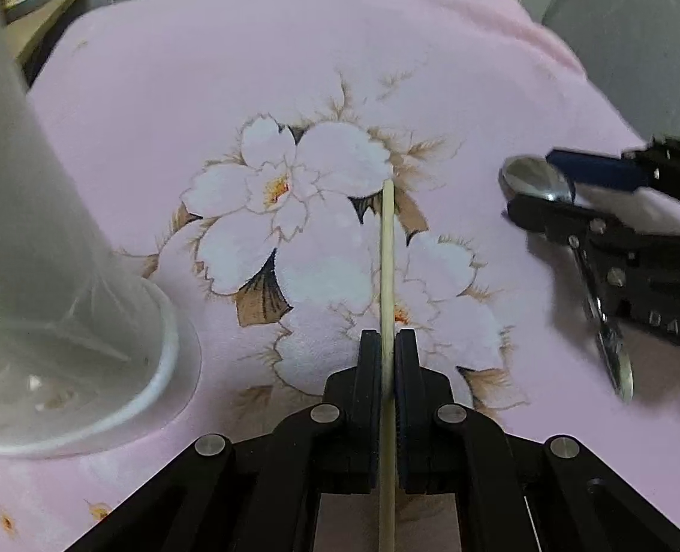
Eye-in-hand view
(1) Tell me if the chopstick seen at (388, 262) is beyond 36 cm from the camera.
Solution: no
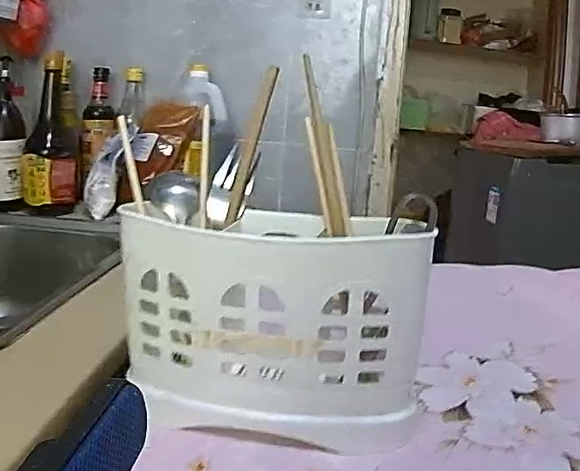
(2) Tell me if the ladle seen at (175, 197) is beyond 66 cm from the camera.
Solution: no
